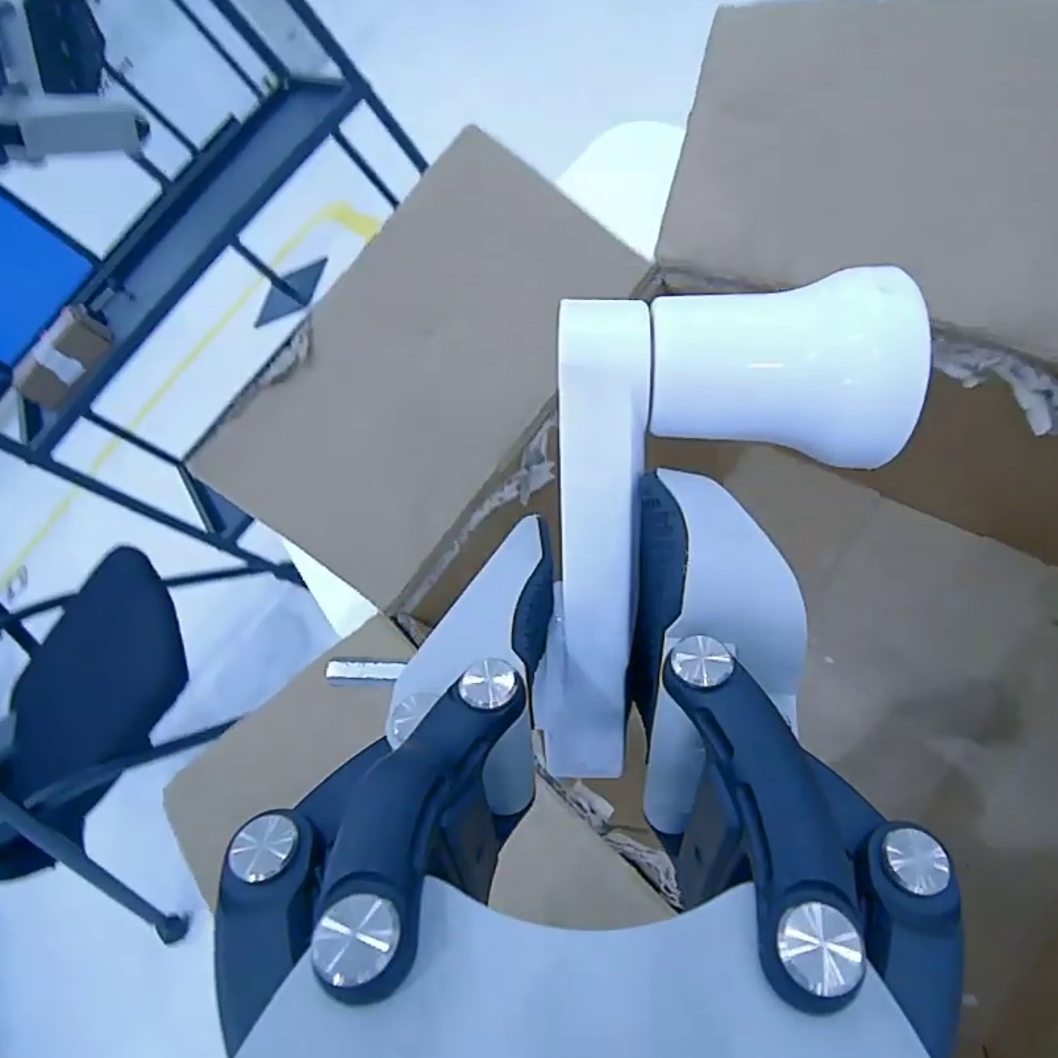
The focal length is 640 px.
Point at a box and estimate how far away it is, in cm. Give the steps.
Position in the image: (74, 344)
Opposite edges: (30, 399), (95, 318)
Span in the image = √((95 - 30)² + (399 - 318)²) = 104 px
Real span ≈ 16.2 cm
Distance = focal length · real span / span in the image = 640 · 16.2 / 104 = 99.7 cm
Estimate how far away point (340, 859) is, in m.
0.067
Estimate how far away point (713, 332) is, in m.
0.107
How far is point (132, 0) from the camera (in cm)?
284.7
